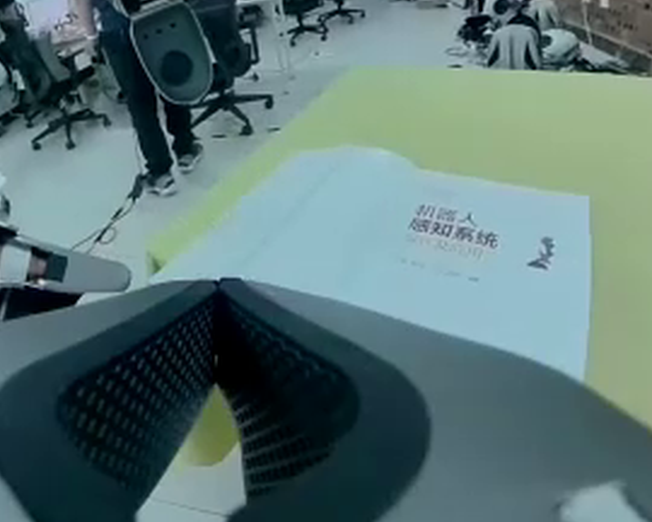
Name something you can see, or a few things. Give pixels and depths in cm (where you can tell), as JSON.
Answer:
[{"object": "backpack", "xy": [136, 8]}, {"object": "title page", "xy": [438, 240], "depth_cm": 33.6}]

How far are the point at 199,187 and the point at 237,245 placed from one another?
1.538m

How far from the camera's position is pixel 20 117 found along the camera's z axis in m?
2.667

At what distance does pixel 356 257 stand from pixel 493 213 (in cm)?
13.7

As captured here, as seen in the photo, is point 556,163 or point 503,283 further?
point 556,163

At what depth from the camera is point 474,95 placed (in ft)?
1.810

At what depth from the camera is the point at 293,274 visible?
328 millimetres

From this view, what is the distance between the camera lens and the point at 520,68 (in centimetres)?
201.7

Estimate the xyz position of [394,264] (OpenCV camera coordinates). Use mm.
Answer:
(57, 4, 323)

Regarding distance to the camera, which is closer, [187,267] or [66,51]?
[187,267]

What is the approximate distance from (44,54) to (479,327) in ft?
9.181

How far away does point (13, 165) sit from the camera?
2.050 m

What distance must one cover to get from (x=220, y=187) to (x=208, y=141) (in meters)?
1.850

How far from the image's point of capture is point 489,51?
6.873ft

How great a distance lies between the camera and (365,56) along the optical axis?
2.918 metres

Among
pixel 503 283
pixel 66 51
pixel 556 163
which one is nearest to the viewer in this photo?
pixel 503 283

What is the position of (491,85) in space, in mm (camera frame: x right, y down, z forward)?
(295, -268, 572)

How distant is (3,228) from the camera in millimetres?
187
